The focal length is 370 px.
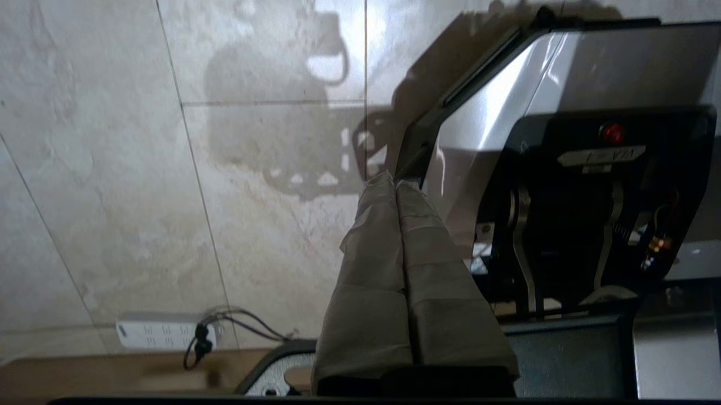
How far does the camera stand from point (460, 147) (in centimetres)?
47.1

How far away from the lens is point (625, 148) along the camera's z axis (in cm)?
48.7

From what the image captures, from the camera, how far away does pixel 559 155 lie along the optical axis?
48.7 cm

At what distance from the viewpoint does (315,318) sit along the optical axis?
0.985 meters
